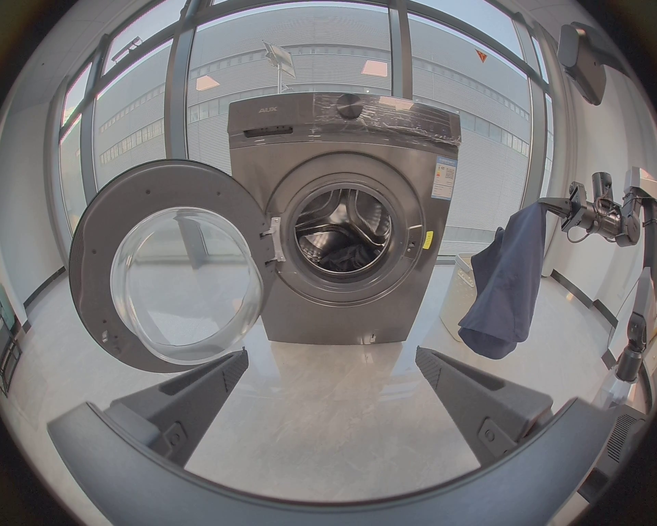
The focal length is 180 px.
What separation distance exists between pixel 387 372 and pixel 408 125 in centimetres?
78.2

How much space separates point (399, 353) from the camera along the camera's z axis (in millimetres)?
661

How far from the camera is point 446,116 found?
30.6cm

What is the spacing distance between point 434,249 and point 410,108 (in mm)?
387

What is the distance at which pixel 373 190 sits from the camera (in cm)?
41.4

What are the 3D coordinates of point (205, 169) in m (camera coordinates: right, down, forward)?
(-0.223, -0.168, 0.260)

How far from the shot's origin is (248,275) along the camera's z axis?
350 millimetres

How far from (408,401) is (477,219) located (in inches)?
60.99

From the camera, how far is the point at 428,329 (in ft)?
2.521

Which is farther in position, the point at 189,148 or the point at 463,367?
the point at 189,148

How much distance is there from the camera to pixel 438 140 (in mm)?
334

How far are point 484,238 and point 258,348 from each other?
199.2 centimetres

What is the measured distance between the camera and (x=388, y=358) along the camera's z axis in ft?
2.117

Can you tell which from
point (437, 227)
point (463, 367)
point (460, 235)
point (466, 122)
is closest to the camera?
point (463, 367)

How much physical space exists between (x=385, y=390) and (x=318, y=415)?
246mm

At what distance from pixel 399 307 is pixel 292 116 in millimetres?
649

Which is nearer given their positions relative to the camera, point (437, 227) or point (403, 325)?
point (437, 227)

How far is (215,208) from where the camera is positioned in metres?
0.299

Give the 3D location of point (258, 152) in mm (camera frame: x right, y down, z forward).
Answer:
(-168, -263, 366)

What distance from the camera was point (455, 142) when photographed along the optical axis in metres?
0.330

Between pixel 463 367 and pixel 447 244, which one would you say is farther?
pixel 447 244

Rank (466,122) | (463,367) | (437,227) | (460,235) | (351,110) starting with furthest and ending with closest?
(460,235) → (466,122) → (437,227) → (351,110) → (463,367)

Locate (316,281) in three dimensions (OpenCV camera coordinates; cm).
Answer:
(-3.7, 6.0, 54.8)
